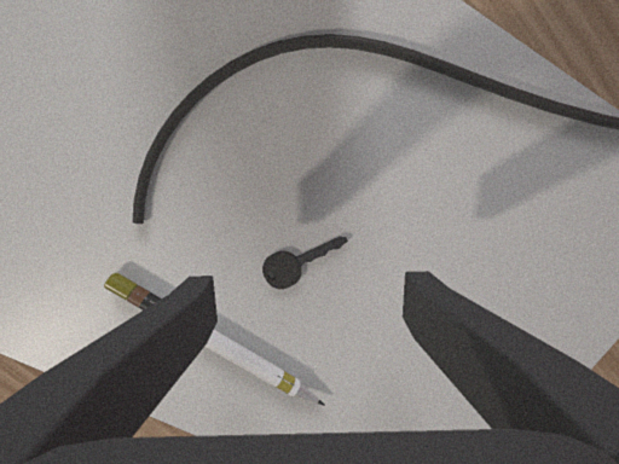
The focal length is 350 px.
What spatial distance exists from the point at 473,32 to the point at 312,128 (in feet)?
0.266

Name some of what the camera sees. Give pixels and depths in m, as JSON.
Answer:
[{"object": "key", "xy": [293, 264], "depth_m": 0.175}, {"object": "pen", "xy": [218, 342], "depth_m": 0.180}]

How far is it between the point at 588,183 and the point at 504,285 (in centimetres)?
6.4

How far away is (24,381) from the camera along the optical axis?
196mm

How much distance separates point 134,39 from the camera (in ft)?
0.491

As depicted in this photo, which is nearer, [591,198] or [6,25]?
[6,25]

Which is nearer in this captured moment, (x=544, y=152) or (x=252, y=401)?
(x=544, y=152)

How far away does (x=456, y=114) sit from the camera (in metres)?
0.160

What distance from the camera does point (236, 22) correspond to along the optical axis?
0.487ft

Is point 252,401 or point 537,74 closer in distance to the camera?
point 537,74

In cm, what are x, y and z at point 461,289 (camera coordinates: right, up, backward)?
(8.1, -3.0, -18.3)

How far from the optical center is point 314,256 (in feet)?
0.572

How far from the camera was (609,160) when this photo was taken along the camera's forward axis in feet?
0.546

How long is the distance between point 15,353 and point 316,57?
8.72 inches

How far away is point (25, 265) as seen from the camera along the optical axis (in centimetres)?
17.6

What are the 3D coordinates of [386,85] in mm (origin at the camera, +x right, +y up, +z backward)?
(35, 66, -156)

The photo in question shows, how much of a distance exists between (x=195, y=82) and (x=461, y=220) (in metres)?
0.142

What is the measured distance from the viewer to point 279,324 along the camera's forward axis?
0.614ft
